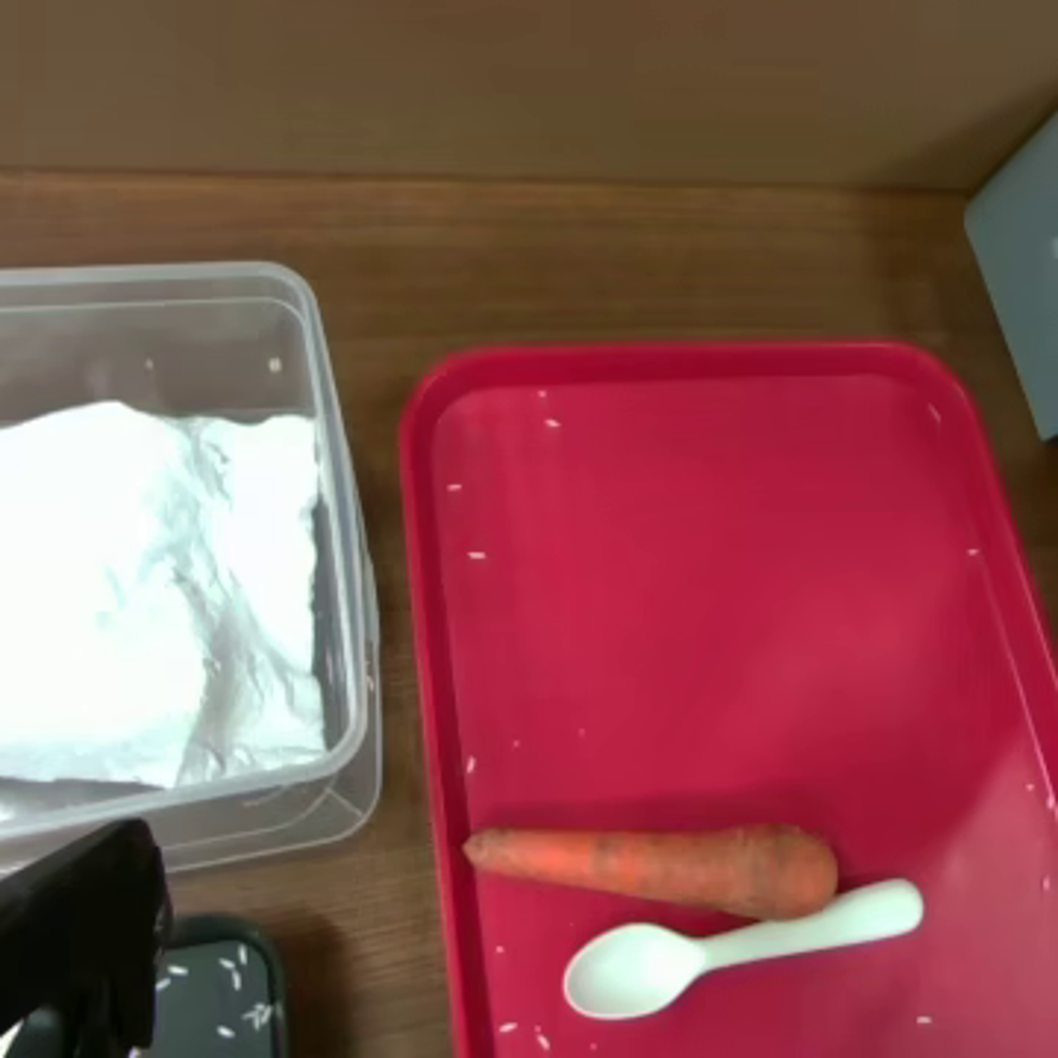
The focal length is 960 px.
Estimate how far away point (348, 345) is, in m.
0.453
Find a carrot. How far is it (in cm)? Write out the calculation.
Location: (756, 871)
Edges: (489, 872), (836, 872)
Apparent size = 836 - 489 = 347 px
Actual size ≈ 13.7 cm
Distance = focal length × actual size / apparent size = 960 × 13.7 / 347 = 37.9 cm
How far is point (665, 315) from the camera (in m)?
0.501
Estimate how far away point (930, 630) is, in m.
0.467
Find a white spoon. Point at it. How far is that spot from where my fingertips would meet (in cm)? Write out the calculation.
Where the fingertips would meet: at (627, 869), depth ≈ 9.5 cm
White spoon: at (630, 971), depth ≈ 36.9 cm
Ahead = object depth - fingertip depth = 36.9 - 9.5 = 27.4 cm
Right of the fingertips ≈ -0.2 cm
Down from the fingertips ≈ 13.7 cm
Straight-line distance = √(ahead² + right² + down²) = √(27.4² + (-0.2)² + 13.7²) = 30.6 cm
